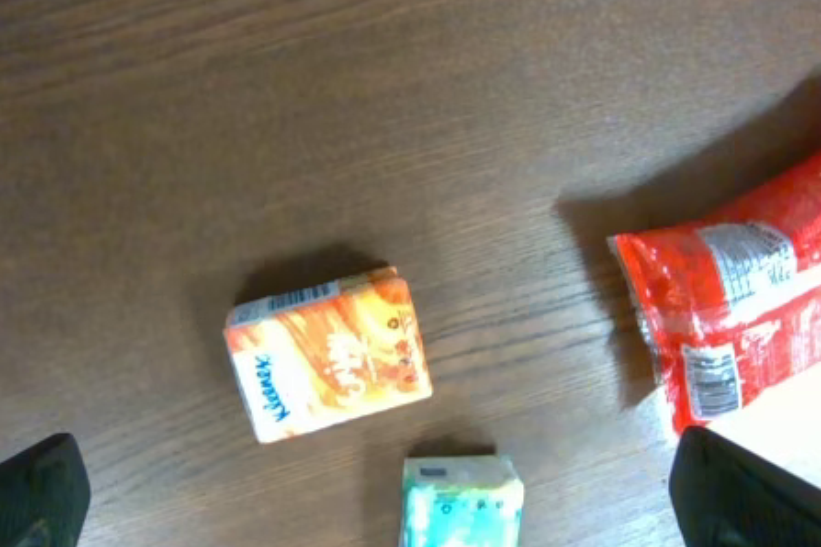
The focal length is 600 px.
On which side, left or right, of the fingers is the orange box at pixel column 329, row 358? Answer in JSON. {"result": "left"}
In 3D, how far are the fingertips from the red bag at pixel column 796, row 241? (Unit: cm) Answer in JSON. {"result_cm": 22.6}
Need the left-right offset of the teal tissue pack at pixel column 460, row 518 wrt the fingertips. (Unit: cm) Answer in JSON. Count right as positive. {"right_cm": 3.5}
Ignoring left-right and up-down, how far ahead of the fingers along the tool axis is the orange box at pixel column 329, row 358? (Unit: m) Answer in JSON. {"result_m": 0.126}
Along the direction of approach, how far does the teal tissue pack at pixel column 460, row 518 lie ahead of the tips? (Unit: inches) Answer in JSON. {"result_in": 4.5}
